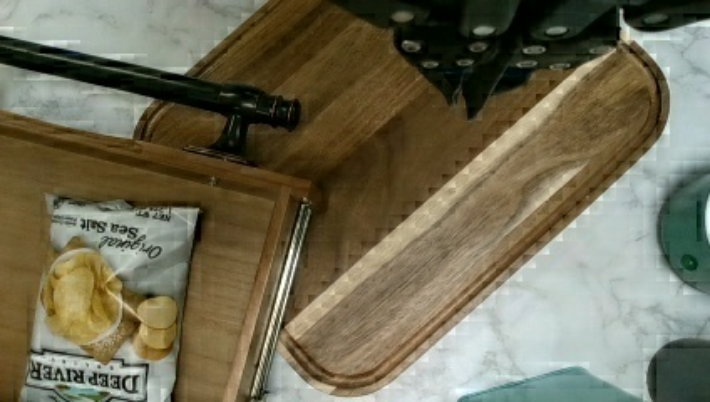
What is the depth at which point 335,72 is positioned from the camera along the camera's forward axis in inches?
17.80

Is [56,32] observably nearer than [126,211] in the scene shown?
No

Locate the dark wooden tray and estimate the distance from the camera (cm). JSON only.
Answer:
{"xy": [468, 208], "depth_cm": 42.9}

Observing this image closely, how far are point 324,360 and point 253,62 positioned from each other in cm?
26.2

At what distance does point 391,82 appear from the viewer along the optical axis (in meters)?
0.448

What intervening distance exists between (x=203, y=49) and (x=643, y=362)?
0.456m

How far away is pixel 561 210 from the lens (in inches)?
16.73

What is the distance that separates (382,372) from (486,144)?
20.6cm

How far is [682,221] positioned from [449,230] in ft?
0.566

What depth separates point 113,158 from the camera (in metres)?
0.396

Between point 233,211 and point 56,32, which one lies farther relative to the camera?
point 56,32

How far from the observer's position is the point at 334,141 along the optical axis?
444 millimetres

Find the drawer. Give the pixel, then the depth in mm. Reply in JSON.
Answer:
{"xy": [230, 252], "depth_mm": 412}

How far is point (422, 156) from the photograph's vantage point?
43.7 cm

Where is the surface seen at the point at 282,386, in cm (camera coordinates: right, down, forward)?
(-6.7, 15.7, 42.8)

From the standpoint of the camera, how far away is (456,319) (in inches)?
16.48

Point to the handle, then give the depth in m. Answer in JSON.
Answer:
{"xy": [143, 79], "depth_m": 0.381}

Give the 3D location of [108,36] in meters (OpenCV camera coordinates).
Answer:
(-0.235, -0.147, 0.478)

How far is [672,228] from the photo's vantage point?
40.0cm
